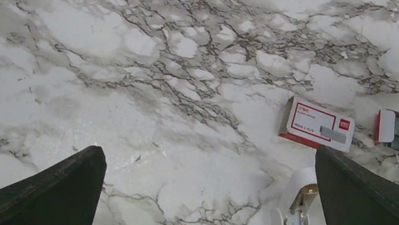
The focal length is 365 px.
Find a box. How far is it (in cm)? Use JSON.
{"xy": [317, 124], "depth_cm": 35.2}
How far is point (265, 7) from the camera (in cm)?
39.0
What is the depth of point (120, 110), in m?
0.33
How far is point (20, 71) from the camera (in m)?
0.33
